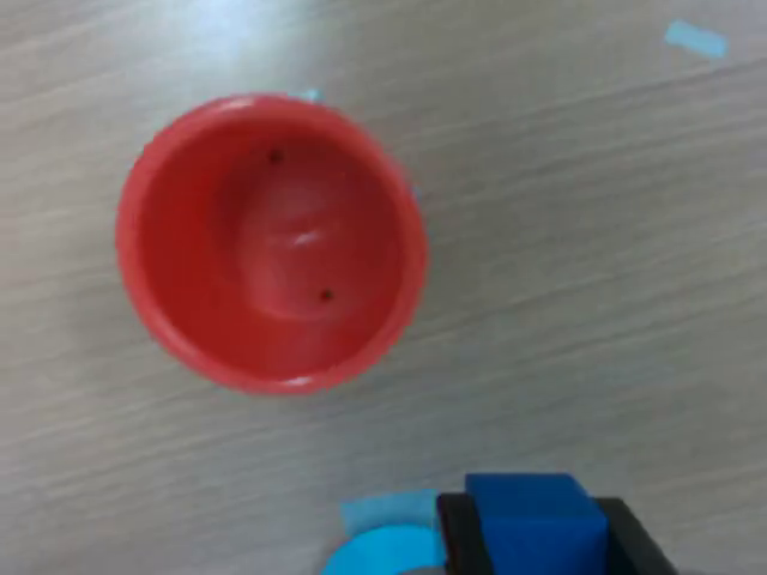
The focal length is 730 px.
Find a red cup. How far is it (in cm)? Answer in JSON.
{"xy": [272, 238], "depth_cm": 29.6}
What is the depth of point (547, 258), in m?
0.299
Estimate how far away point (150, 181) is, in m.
0.222
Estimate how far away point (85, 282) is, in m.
0.308
